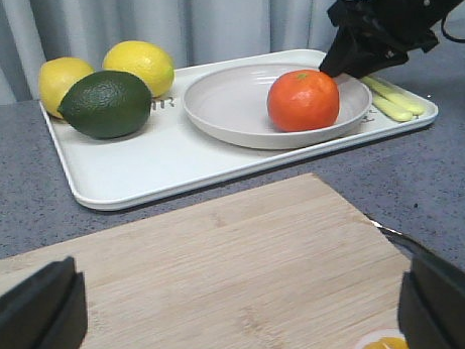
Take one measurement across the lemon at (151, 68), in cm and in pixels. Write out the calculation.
Real size ≈ 7.5 cm
Edges: (113, 47), (173, 80)
Size in the image = √((173 - 113)² + (80 - 47)²) = 68 px
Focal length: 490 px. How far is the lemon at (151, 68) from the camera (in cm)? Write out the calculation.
Distance from the camera = focal length · real size / size in the image = 490 · 7.5 / 68 = 54.0 cm
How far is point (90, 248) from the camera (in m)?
0.330
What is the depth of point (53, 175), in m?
0.445
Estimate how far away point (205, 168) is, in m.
0.444
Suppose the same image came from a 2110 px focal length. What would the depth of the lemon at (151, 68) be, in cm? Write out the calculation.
Distance from the camera = focal length · real size / size in the image = 2110 · 7.5 / 68 = 232.7 cm
